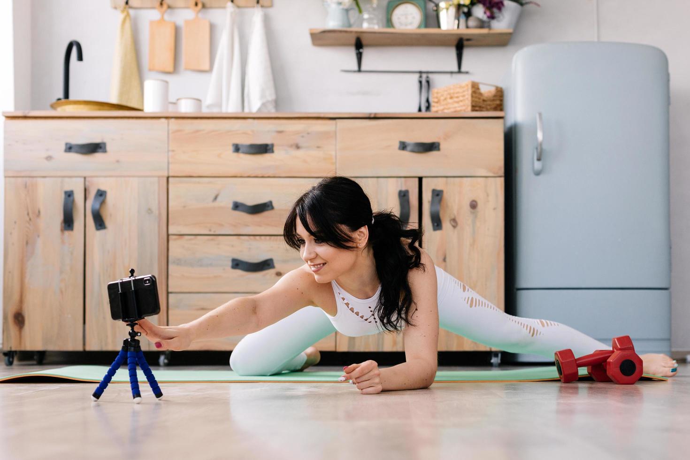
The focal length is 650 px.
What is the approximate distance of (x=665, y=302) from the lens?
2846 mm

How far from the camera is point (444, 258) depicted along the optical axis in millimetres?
2826

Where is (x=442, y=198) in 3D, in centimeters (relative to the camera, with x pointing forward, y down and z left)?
(282, -14, -42)

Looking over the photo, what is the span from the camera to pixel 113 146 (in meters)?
2.84

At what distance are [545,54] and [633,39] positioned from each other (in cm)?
83

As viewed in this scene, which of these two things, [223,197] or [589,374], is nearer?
[589,374]

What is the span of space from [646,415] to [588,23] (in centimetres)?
272

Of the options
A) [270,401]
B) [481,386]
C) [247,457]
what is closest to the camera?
[247,457]

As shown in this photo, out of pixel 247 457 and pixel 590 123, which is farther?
pixel 590 123

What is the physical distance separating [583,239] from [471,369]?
0.78m

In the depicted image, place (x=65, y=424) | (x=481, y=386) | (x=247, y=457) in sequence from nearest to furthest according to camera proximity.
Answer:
(x=247, y=457)
(x=65, y=424)
(x=481, y=386)

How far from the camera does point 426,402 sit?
1.36 metres

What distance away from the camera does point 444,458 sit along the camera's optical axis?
2.77 feet

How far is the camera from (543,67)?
2.88 metres

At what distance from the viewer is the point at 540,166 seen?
2828 millimetres

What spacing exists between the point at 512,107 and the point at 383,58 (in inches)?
31.9

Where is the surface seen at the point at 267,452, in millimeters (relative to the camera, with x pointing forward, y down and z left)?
(890, 304, 106)

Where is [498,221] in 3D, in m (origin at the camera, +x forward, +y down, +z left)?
(2.82, -0.04, -0.67)

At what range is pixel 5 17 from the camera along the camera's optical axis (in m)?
3.25

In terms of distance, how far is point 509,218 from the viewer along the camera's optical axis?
296 centimetres

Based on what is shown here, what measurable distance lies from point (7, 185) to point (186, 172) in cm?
78

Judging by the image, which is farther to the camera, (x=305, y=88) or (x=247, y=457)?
(x=305, y=88)

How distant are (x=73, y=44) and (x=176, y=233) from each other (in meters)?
1.16
